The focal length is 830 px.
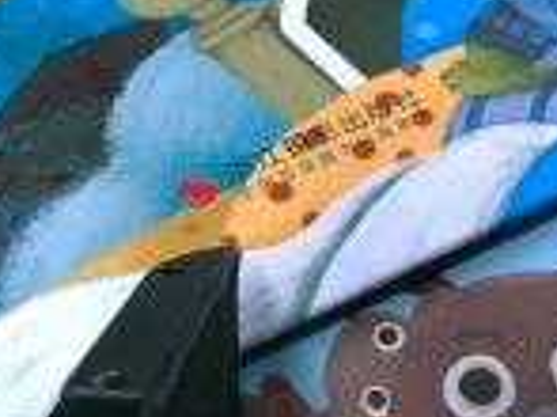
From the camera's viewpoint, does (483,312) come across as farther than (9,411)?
Yes

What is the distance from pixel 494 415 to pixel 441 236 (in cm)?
2.4

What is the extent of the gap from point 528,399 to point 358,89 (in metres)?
0.049

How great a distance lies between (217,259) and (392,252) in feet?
0.085

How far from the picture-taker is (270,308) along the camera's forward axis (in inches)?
4.06

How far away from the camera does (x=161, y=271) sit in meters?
0.086

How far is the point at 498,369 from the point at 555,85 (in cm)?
4.2

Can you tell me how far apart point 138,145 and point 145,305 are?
4.0 centimetres

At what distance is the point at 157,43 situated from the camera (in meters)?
0.129

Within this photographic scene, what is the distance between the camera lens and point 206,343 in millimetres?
78

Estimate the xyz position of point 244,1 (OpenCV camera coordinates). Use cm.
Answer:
(-0.5, -3.3, 13.5)

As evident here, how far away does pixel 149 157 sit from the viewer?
4.41 inches

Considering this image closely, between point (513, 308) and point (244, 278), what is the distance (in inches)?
1.54

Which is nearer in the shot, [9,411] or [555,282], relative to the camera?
[9,411]

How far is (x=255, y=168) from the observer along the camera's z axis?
110 mm

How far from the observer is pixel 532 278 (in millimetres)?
115

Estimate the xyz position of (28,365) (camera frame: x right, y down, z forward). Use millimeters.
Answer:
(-27, 18, 94)

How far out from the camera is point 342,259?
0.333ft

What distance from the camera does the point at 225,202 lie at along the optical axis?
0.349ft

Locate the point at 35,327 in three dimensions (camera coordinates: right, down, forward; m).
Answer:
(-0.027, 0.014, 0.096)
